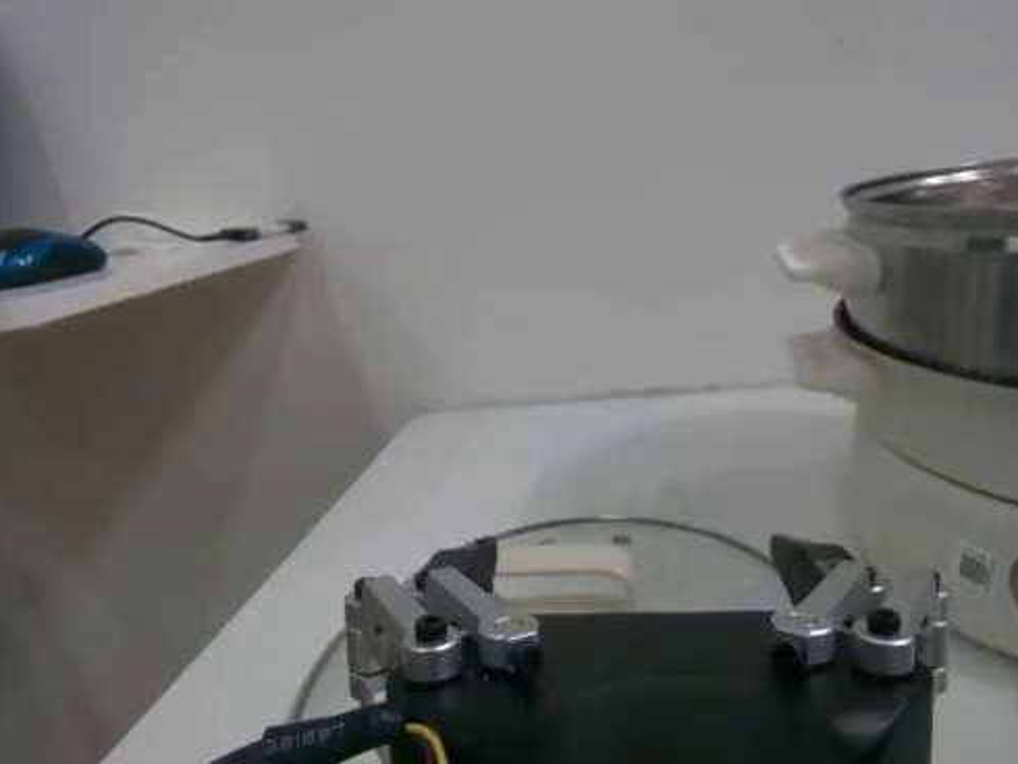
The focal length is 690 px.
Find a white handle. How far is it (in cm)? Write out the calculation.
Location: (827, 258)
Edges: (780, 261), (879, 261)
Size in pixels = 879 - 780 = 99 px
True size ≈ 5.0 cm
Distance = focal length · true size / size in pixels = 690 · 5.0 / 99 = 34.8 cm
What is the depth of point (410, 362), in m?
0.746
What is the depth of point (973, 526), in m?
0.318
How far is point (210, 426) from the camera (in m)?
0.789
